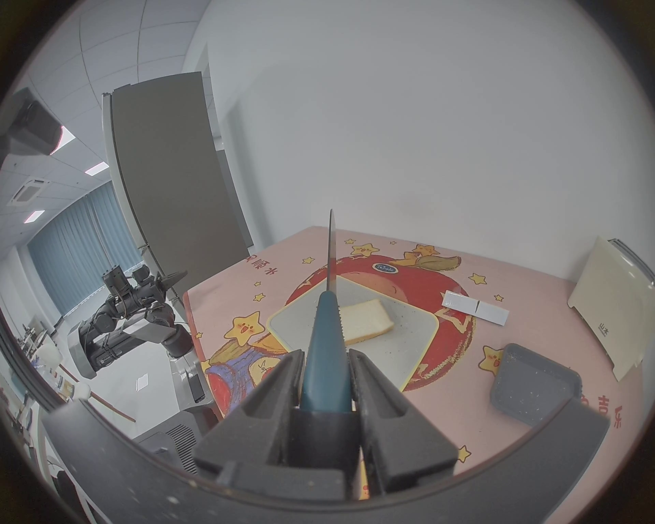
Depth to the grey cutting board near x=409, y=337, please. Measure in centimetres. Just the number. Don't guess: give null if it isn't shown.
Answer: 24.9
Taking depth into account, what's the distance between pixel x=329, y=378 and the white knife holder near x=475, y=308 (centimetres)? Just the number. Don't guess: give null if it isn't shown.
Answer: 31.6
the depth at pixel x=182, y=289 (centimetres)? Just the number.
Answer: 78.1
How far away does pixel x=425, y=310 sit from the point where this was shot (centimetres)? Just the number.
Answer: 28.6
